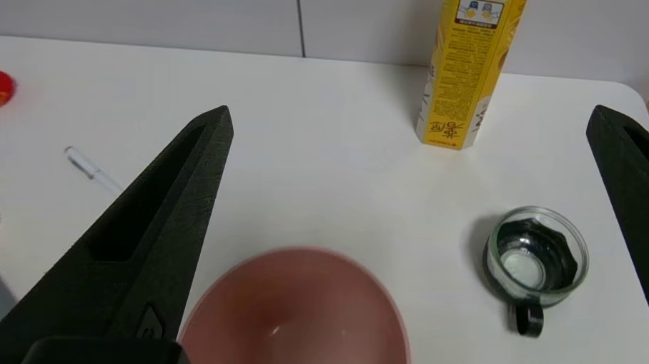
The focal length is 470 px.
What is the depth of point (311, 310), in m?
0.36
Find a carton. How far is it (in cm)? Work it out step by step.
Pixel: (479, 37)
Edge pixels: (437, 27), (511, 43)
Span in pixels = √((511 − 437)² + (43 − 27)²) = 76 px
Real span ≈ 5.9 cm
Distance from the camera = focal length × real span ÷ span in pixels = 470 × 5.9 ÷ 76 = 36.5 cm
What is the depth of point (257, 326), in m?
0.35
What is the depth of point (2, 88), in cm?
49.1
